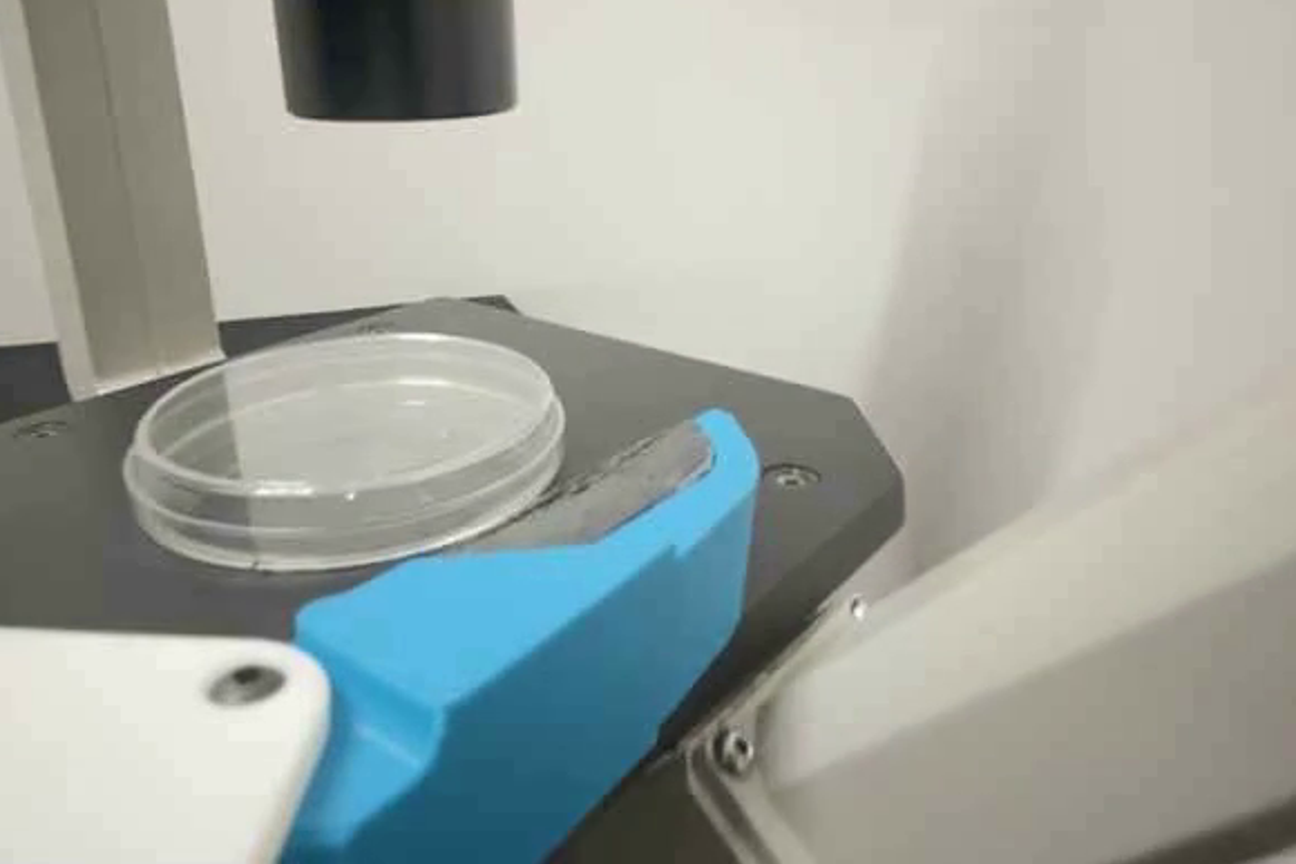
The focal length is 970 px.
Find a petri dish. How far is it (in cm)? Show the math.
Location: (372, 447)
Edge pixels: (126, 481), (563, 423)
Apparent size = sqrt((563 - 126)^2 + (481 - 423)^2) = 441 px
True size ≈ 8.6 cm
Depth = focal length * true size / apparent size = 970 * 8.6 / 441 = 18.9 cm
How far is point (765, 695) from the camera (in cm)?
14.7
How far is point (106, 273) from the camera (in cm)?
27.2
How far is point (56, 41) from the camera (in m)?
0.26
